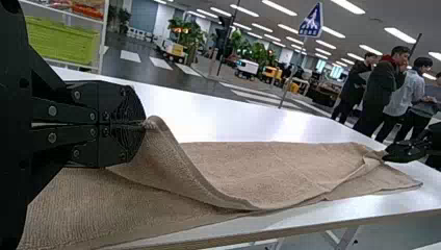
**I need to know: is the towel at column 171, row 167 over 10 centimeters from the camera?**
yes

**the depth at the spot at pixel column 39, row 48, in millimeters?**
Depth: 1268 millimeters.

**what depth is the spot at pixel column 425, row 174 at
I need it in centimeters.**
Roughly 64.8 centimeters from the viewpoint.

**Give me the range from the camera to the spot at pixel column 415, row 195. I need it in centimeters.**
About 48.1 centimeters.

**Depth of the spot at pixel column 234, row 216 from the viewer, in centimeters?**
About 25.7 centimeters from the camera.

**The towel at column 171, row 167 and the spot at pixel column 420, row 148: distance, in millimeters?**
That's roughly 664 millimeters.

